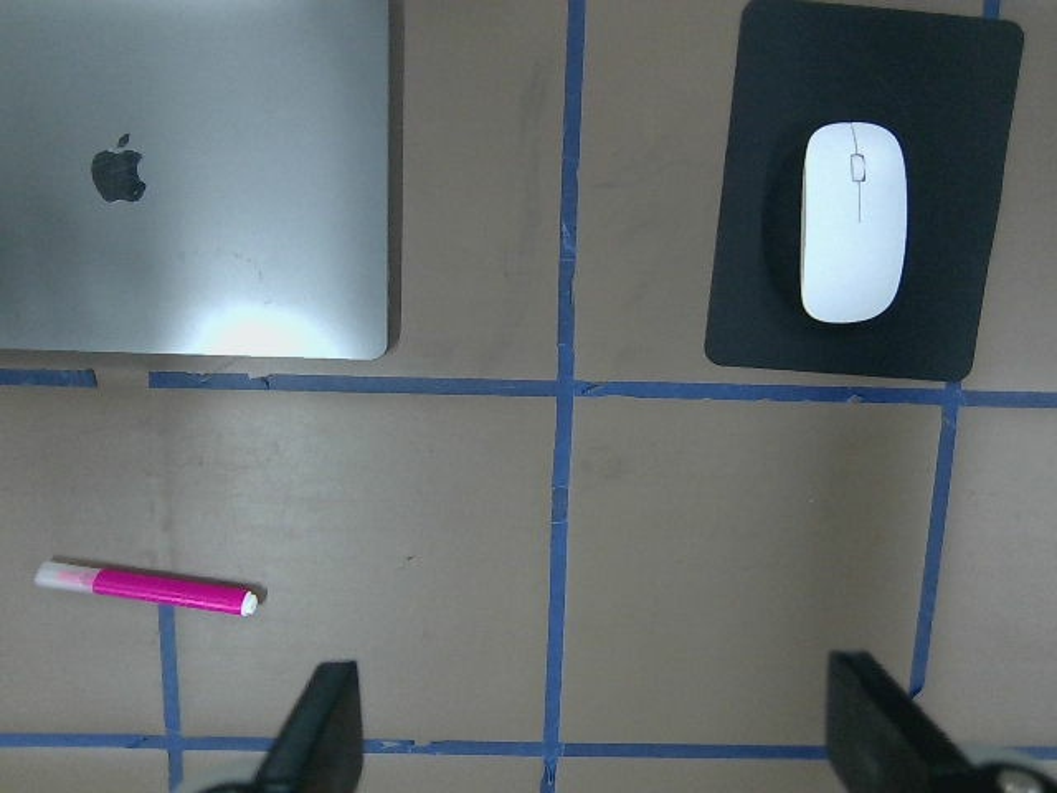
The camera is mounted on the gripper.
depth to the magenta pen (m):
0.47
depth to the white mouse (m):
0.42
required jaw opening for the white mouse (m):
0.06
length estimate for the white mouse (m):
0.11
